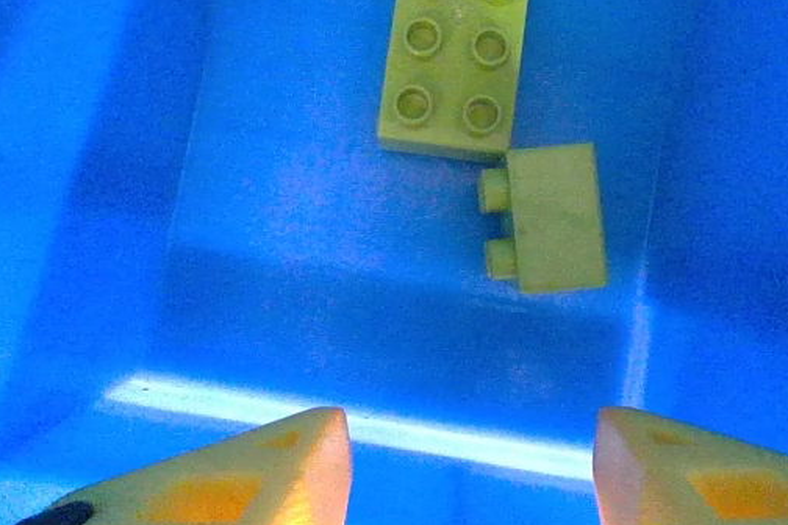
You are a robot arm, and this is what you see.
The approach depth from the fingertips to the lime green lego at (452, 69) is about 7.8 cm.
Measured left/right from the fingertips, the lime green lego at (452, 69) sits 0.4 cm to the left.
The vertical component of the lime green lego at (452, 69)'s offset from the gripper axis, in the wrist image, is 3.8 cm up.
